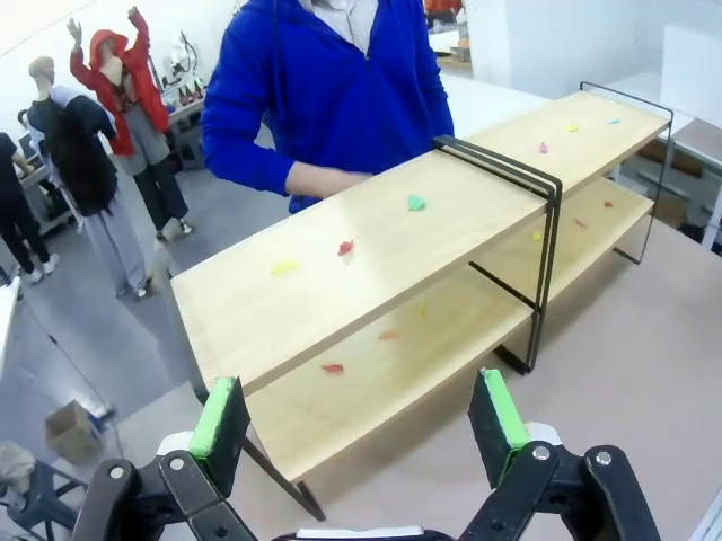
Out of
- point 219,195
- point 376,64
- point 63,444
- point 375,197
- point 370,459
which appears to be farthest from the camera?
point 219,195

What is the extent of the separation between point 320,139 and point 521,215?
0.518 meters

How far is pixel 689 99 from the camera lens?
1.390m

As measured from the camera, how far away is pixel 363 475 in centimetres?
57.0

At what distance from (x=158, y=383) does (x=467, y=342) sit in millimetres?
1871

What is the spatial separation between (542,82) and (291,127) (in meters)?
1.659

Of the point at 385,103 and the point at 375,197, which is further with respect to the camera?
the point at 385,103

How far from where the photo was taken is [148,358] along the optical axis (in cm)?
204.7

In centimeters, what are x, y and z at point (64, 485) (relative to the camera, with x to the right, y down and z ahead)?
(-124.5, 87.3, 122.3)

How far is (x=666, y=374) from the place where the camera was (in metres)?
0.566

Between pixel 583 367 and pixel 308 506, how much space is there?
49.7 centimetres

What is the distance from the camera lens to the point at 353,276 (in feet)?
1.266

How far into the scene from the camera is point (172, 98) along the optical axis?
145.20 inches

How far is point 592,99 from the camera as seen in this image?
0.631m

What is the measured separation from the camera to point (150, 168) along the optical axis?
2.547 m

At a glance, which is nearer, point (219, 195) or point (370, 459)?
point (370, 459)

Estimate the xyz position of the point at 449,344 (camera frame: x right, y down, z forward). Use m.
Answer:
(0.115, 0.089, 0.529)

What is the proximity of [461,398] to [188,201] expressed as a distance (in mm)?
3512

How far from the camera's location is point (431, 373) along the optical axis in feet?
1.639

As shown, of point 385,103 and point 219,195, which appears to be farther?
point 219,195

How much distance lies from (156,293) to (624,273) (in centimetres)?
259.9

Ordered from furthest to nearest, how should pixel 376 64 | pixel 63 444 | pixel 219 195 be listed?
pixel 219 195
pixel 63 444
pixel 376 64

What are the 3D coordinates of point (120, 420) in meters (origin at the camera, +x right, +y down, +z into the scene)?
(-1.217, 0.725, 1.721)
